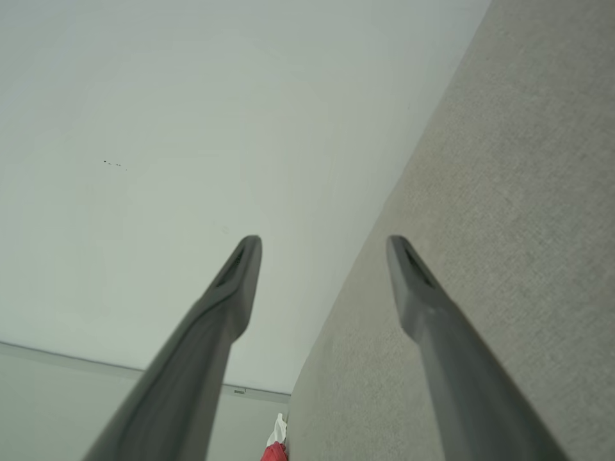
Estimate the camera's range to point <111, 159>. (Unit: cm) No need to be exact. 65 cm
distance camera point <447, 37>
(Unit: cm) No need to be exact. 49 cm
Now find how far point <204, 198> is from point <542, 29>. (Unit: cm) No need to be exact. 63 cm
